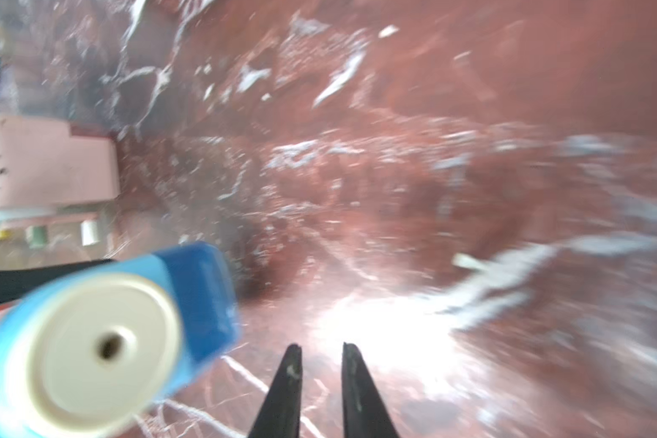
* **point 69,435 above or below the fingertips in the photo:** below
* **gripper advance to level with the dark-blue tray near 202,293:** 44 millimeters
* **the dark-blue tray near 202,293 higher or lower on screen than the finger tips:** higher
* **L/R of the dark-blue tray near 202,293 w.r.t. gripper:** left
